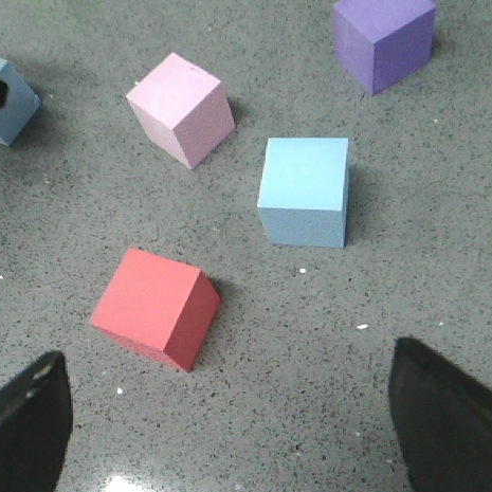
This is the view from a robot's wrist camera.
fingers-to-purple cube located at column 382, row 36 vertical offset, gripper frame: up by 77 mm
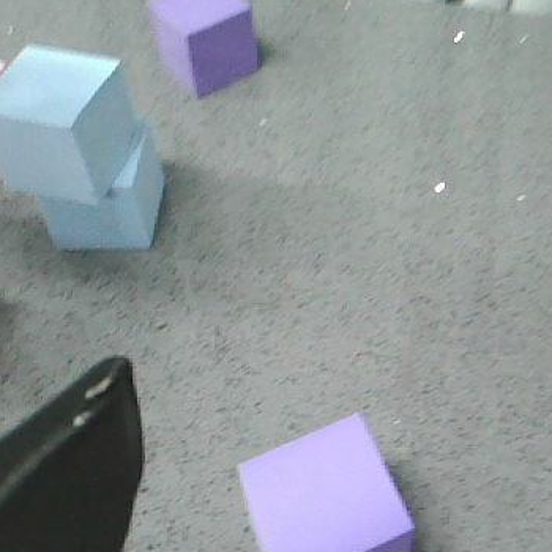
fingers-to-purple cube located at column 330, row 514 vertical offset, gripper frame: down by 176 mm
